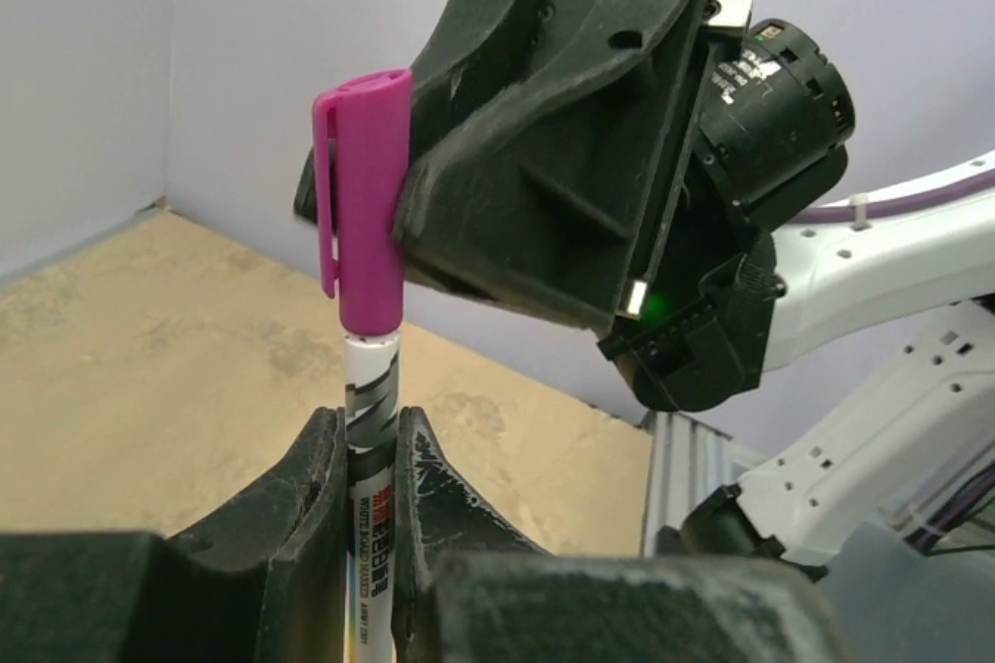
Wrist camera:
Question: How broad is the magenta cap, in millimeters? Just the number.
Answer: 12

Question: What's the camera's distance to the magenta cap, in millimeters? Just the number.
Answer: 92

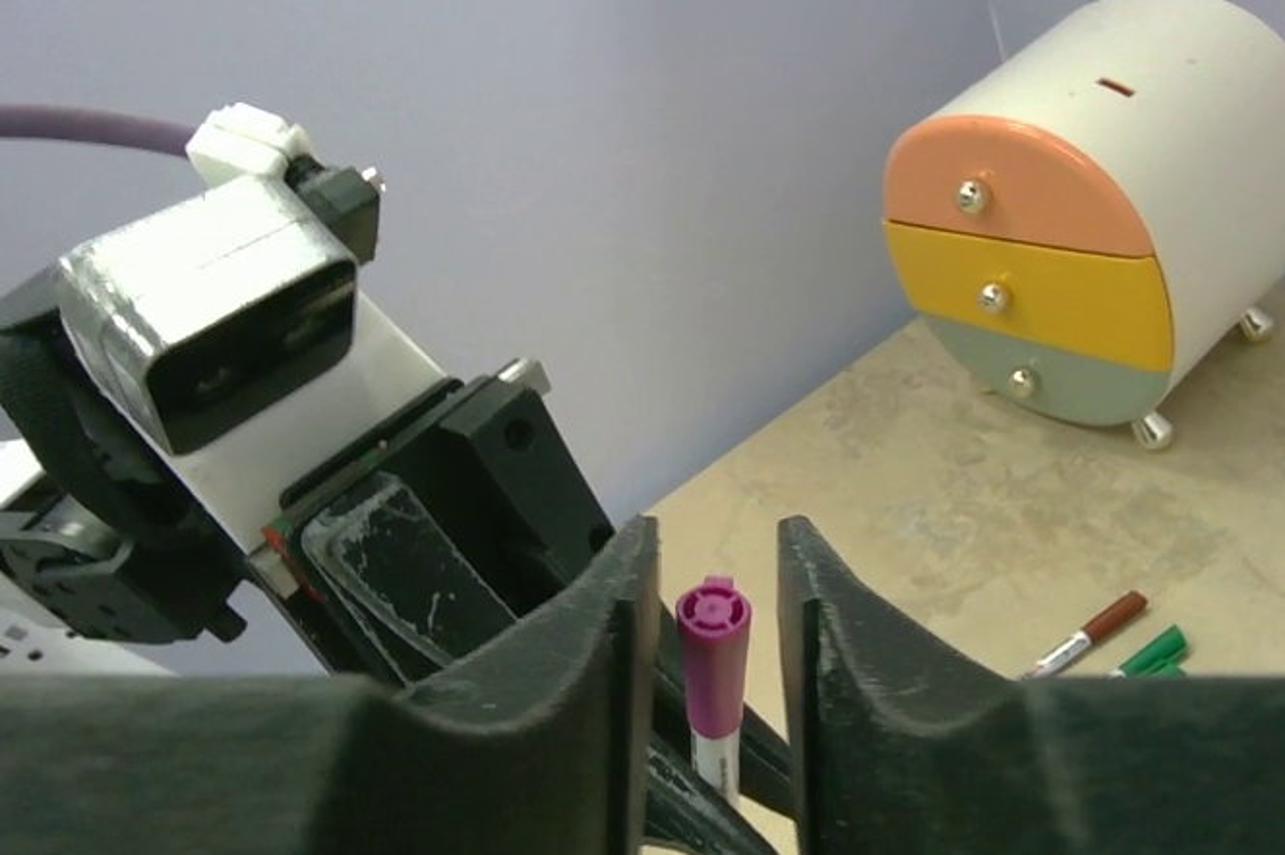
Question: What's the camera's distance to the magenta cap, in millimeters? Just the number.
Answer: 140

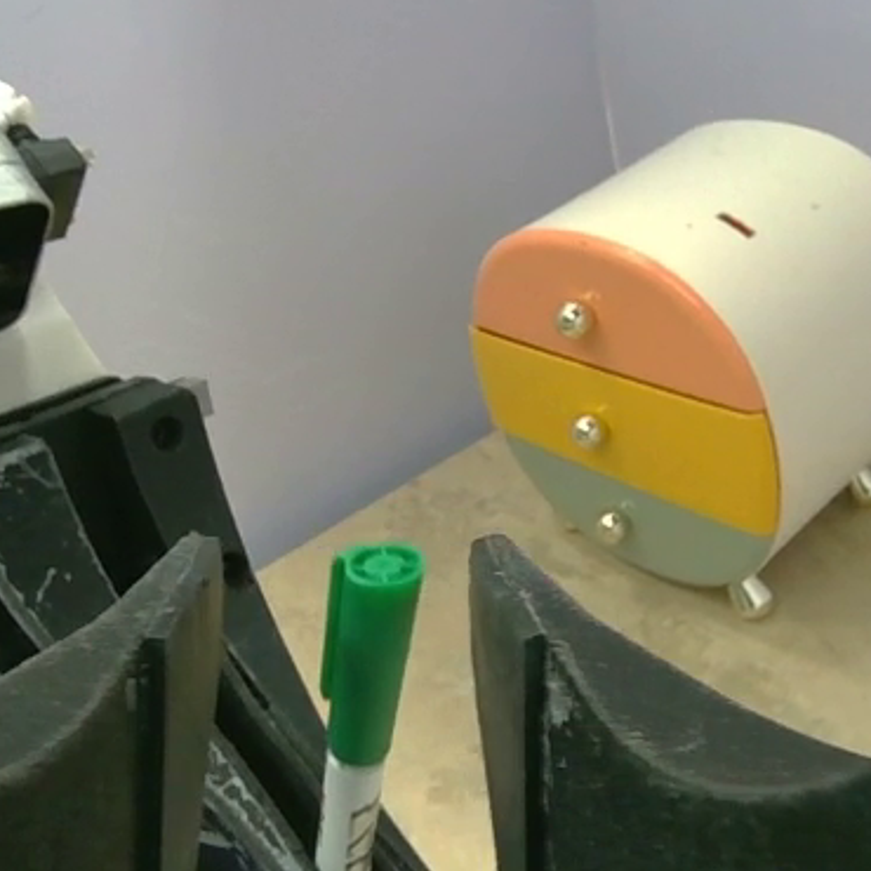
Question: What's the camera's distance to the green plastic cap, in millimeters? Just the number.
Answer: 148

